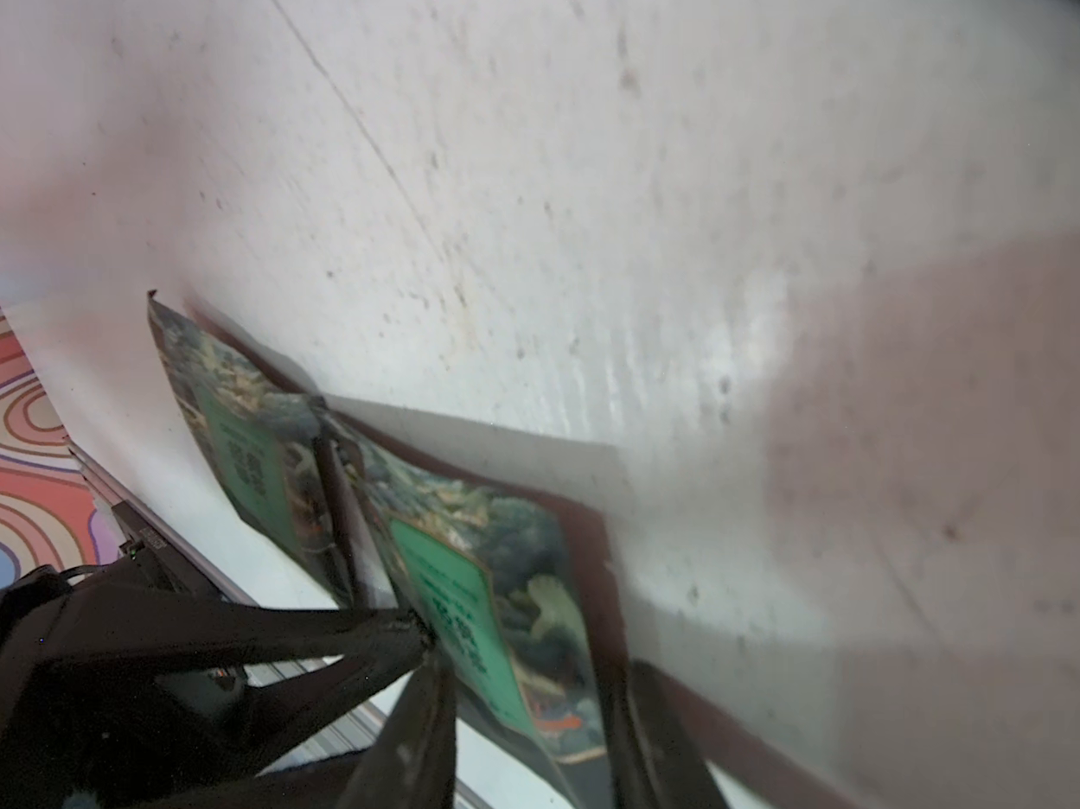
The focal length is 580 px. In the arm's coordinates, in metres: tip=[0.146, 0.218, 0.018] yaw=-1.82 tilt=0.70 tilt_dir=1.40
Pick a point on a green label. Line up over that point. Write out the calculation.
Green label: at (448, 578)
Going straight down, the gripper lands at: (579, 664)
Error right in the image ≈ -0.032 m
Error up in the image ≈ -0.003 m
Image right, in the arm's axes = (cos(yaw), sin(yaw)) = (cos(-1.82), sin(-1.82)) = (-0.247, -0.969)
Image up, in the arm's axes = (-sin(yaw), cos(yaw)) = (0.969, -0.247)
Move = error right × image right + error up × image up = -0.032 × (-0.247, -0.969) + (-0.003) × (0.969, -0.247) = (0.005, 0.032) m
Target = tip + move = (0.146, 0.218) + (0.005, 0.032) = (0.151, 0.250) m
Distance to move = √(0.005² + 0.032²) = 0.032 m
Lined up already (within 0.02 m)? 0.032 ≥ 0.02, so no
